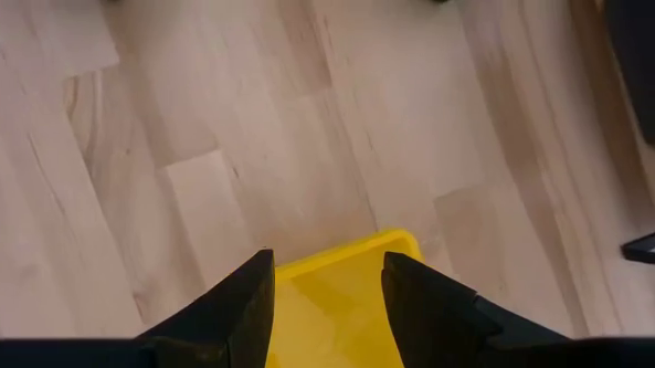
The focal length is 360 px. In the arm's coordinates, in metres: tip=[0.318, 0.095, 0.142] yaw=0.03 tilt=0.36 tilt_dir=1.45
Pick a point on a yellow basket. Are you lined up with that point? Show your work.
Yellow basket: at (335, 315)
Where the gripper would land: (301, 226)
Offset right in the image ≈ 0.025 m
Offset up in the image ≈ -0.066 m
Image right, in the arm's axes = (cos(yaw), sin(yaw)) = (cos(0.03), sin(0.03)) = (1.000, 0.030)
Image up, in the arm's axes = (-sin(yaw), cos(yaw)) = (-0.030, 1.000)
Move = offset right × image right + offset up × image up = 0.025 × (1.000, 0.030) + (-0.066) × (-0.030, 1.000) = (0.027, -0.065) m
Goal = tip + move = (0.318, 0.095) + (0.027, -0.065) = (0.345, 0.030) m
Length of the move = √(0.027² + (-0.065)²) = 0.070 m
Lined up (within 0.02 m)? 0.070 ≥ 0.02, so no
